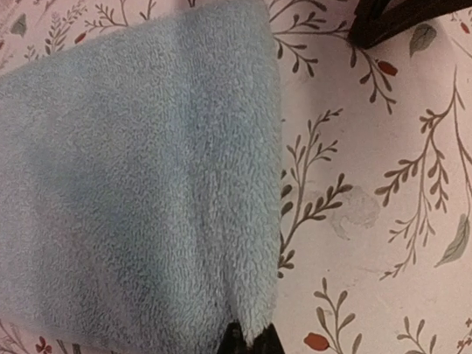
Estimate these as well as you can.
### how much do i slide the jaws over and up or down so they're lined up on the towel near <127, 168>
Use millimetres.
left: 52 millimetres and up: 42 millimetres

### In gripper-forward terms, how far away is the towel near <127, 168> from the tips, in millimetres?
approximately 47 millimetres

